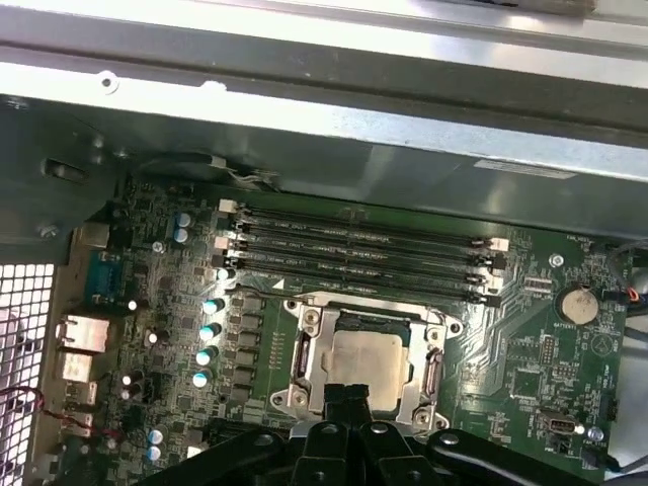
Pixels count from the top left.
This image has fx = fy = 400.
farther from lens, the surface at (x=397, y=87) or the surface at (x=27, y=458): the surface at (x=27, y=458)
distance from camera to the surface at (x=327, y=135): 83 mm
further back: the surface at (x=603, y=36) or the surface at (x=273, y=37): the surface at (x=603, y=36)
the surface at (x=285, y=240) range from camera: 231 mm
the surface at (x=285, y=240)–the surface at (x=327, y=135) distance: 150 mm
